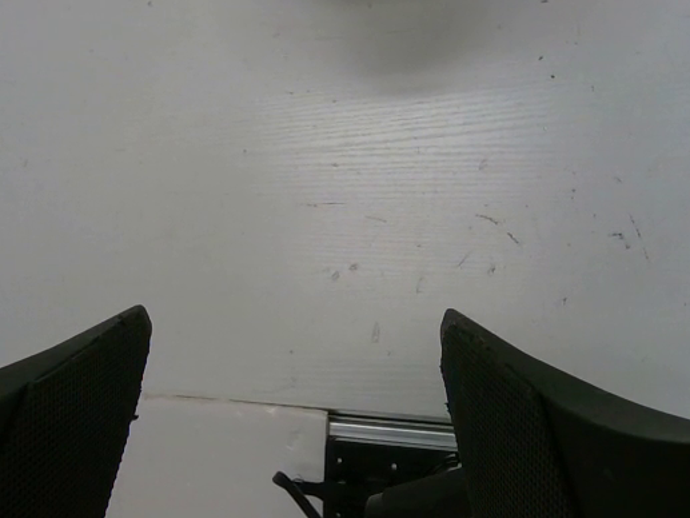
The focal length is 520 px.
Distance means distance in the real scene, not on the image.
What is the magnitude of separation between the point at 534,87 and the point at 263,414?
0.313 meters

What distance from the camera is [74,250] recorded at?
0.453 metres

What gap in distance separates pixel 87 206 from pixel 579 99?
1.332 feet

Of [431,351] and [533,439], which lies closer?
[533,439]

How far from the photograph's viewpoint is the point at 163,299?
430 millimetres

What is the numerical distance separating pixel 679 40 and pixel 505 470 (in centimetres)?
37.3

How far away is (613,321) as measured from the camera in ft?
1.165

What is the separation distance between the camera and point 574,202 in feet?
1.199

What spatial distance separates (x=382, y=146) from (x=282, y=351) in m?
0.175

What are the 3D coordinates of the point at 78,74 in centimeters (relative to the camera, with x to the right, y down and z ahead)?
(-24.5, -17.0, 46.5)

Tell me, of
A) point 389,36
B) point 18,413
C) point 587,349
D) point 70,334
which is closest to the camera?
point 18,413

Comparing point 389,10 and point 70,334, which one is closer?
point 389,10

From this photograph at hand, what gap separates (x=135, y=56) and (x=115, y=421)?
0.418 meters

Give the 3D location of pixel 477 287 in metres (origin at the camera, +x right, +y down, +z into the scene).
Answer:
(0.093, 0.020, 0.376)

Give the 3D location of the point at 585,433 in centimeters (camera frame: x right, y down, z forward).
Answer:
(3.1, 2.3, 6.9)

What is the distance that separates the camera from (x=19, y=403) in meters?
0.082

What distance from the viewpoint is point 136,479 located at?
1.385 ft

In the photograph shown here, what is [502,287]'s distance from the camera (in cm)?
37.2

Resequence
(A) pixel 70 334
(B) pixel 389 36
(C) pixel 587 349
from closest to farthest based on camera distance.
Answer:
(C) pixel 587 349 → (B) pixel 389 36 → (A) pixel 70 334

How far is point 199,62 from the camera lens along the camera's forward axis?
17.22 inches

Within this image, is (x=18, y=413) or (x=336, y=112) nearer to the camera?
(x=18, y=413)

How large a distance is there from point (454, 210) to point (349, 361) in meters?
0.135

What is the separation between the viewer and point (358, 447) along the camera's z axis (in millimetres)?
383
